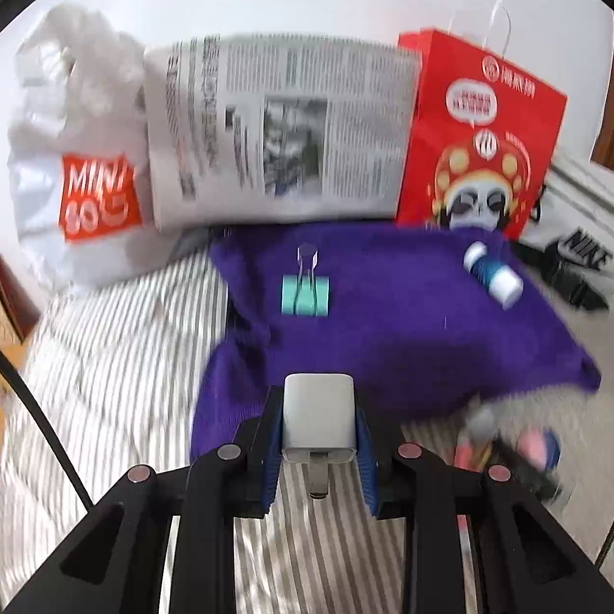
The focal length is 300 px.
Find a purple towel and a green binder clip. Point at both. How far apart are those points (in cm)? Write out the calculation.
Purple towel: at (421, 337), depth ~ 25.7 cm
Green binder clip: at (304, 293), depth ~ 26.5 cm
Difference in the image plane ~ 11.1 cm
Depth difference = 26.5 - 25.7 = 0.8 cm
Total distance = sqrt(difference in the image plane**2 + depth difference**2) = sqrt(11.1**2 + 0.8**2) = 11.1 cm
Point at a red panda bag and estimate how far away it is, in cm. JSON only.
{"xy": [486, 123], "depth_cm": 25.3}
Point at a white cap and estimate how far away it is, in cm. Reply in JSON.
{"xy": [505, 286], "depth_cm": 27.8}
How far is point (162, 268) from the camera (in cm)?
30.1
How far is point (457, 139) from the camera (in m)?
0.268
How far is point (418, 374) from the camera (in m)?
0.230
